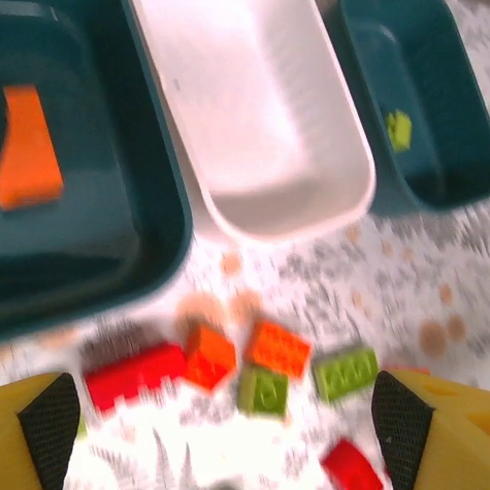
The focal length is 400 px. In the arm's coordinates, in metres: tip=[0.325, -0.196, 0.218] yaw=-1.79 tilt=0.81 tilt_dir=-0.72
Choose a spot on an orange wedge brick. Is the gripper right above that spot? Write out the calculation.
Orange wedge brick: pixel (29, 177)
Spot straight below the gripper: (88, 360)
Error right in the image ≈ -0.047 m
Error up in the image ≈ 0.109 m
Image right, in the arm's axes = (cos(yaw), sin(yaw)) = (cos(-1.79), sin(-1.79)) = (-0.217, -0.976)
Image up, in the arm's axes = (-sin(yaw), cos(yaw)) = (0.976, -0.217)
Move = error right · image right + error up · image up = -0.047 · (-0.217, -0.976) + 0.109 · (0.976, -0.217) = (0.117, 0.022) m
New position = tip + move = (0.325, -0.196) + (0.117, 0.022) = (0.442, -0.174) m
Distance to move = √(0.117² + 0.022²) = 0.119 m
Lined up (within 0.02 m)? 0.119 ≥ 0.02, so no
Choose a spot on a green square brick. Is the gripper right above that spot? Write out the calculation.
Green square brick: pixel (262, 396)
Spot straight below the gripper: (88, 360)
Error right in the image ≈ 0.122 m
Error up in the image ≈ -0.030 m
Image right, in the arm's axes = (cos(yaw), sin(yaw)) = (cos(-1.79), sin(-1.79)) = (-0.217, -0.976)
Image up, in the arm's axes = (-sin(yaw), cos(yaw)) = (0.976, -0.217)
Move = error right · image right + error up · image up = 0.122 · (-0.217, -0.976) + (-0.030) · (0.976, -0.217) = (-0.056, -0.113) m
New position = tip + move = (0.325, -0.196) + (-0.056, -0.113) = (0.269, -0.309) m
Distance to move = √((-0.056)² + (-0.113)²) = 0.126 m
Lined up (within 0.02 m)? 0.126 ≥ 0.02, so no
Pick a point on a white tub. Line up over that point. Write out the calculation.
White tub: pixel (276, 160)
Spot straight below the gripper: (88, 360)
Error right in the image ≈ 0.155 m
Error up in the image ≈ 0.171 m
Image right, in the arm's axes = (cos(yaw), sin(yaw)) = (cos(-1.79), sin(-1.79)) = (-0.217, -0.976)
Image up, in the arm's axes = (-sin(yaw), cos(yaw)) = (0.976, -0.217)
Move = error right · image right + error up · image up = 0.155 · (-0.217, -0.976) + 0.171 · (0.976, -0.217) = (0.133, -0.188) m
New position = tip + move = (0.325, -0.196) + (0.133, -0.188) = (0.458, -0.384) m
Distance to move = √(0.133² + (-0.188)²) = 0.230 m
Lined up before the move (within 0.02 m)? 0.230 ≥ 0.02, so no
